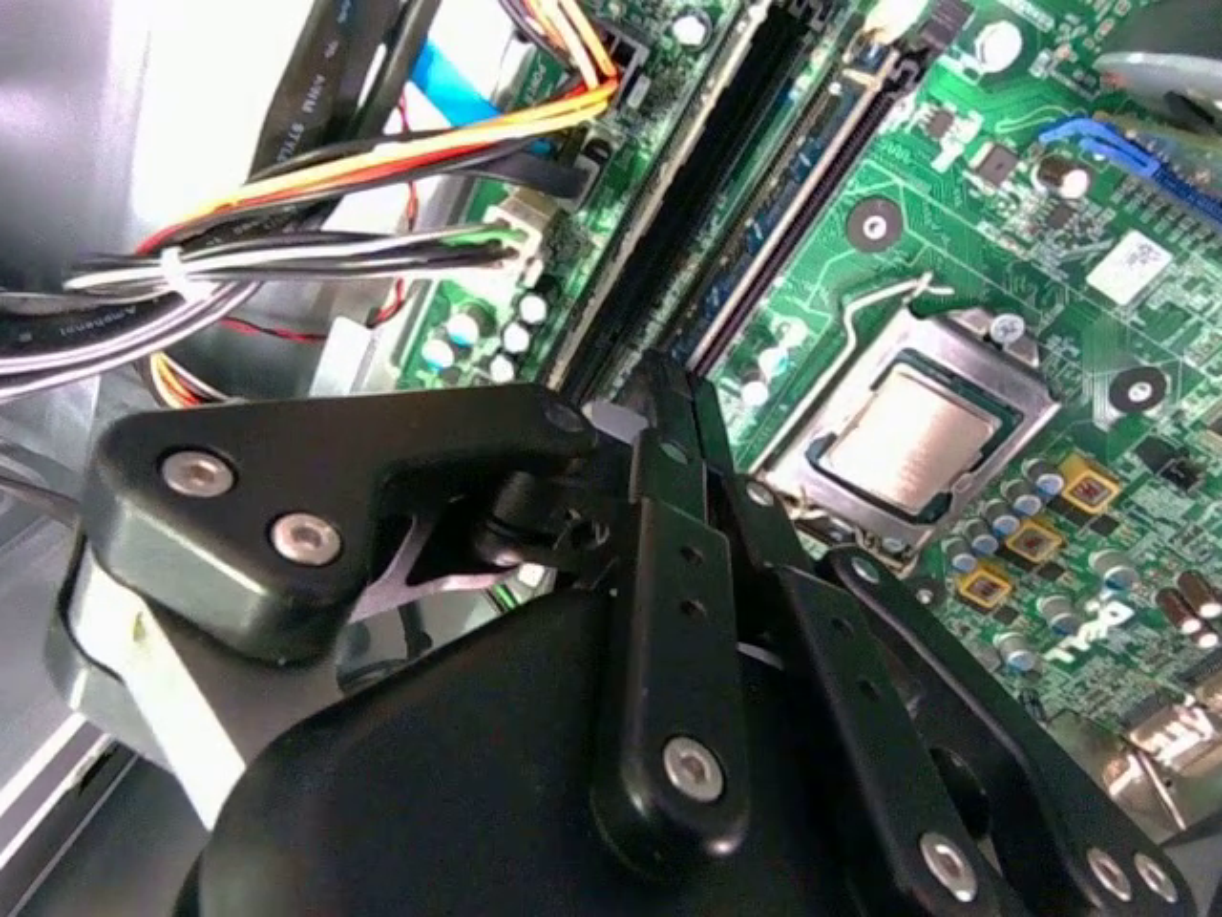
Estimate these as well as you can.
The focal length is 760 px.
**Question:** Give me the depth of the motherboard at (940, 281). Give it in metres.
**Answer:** 0.167

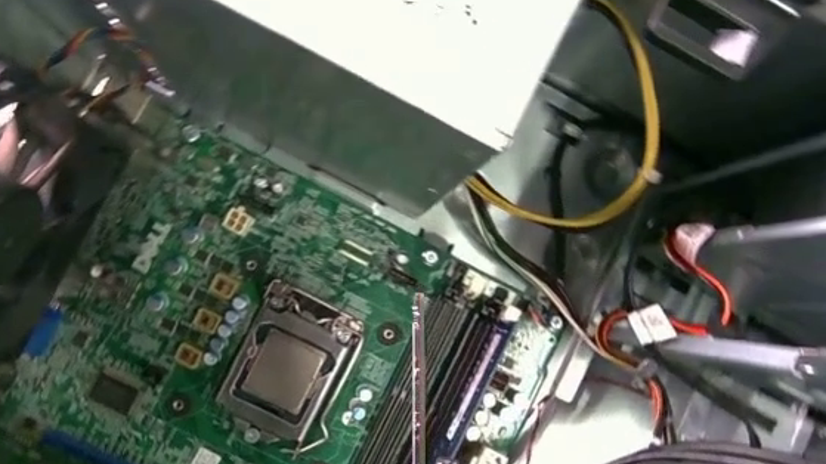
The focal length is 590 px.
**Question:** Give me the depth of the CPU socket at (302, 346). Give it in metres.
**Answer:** 0.281

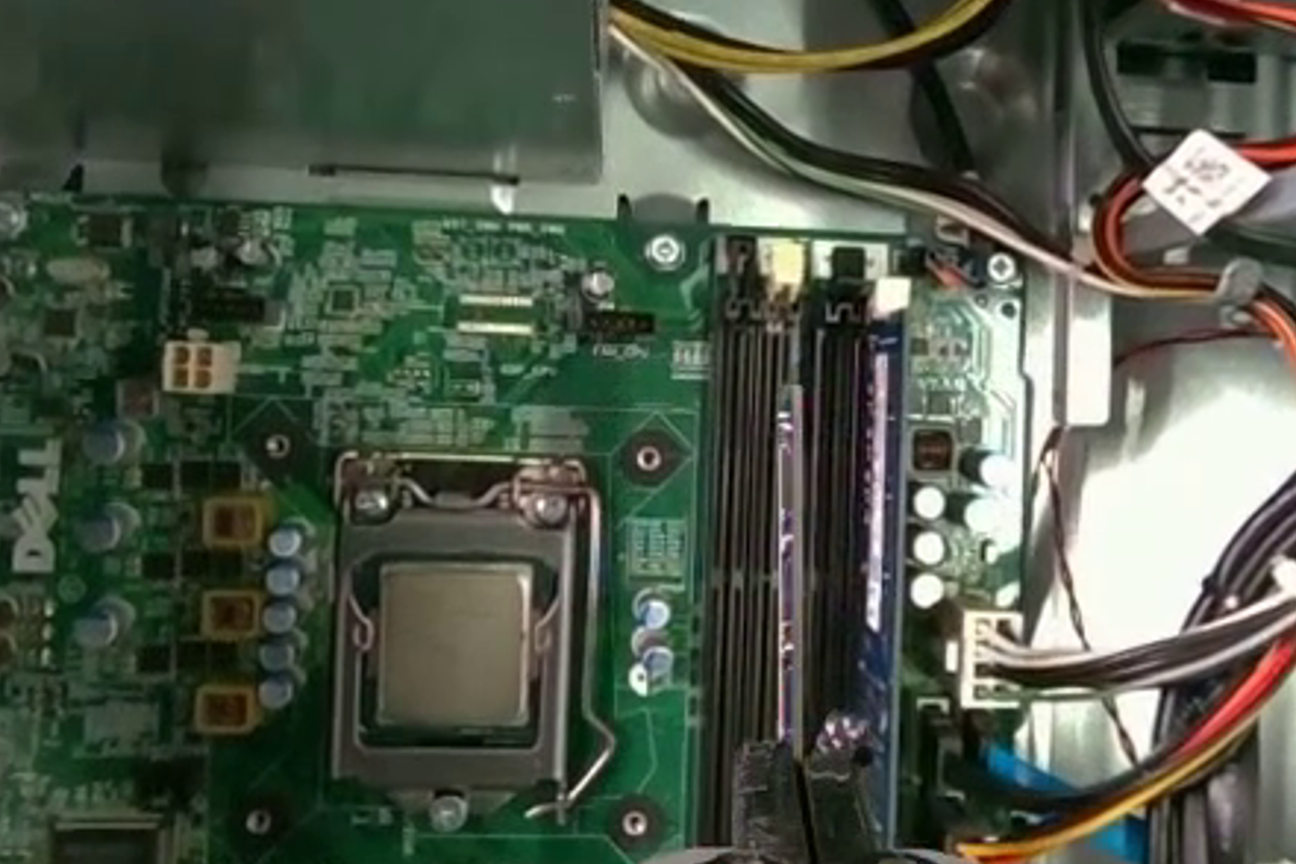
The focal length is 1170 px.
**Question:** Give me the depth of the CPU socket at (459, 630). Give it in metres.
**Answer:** 0.232

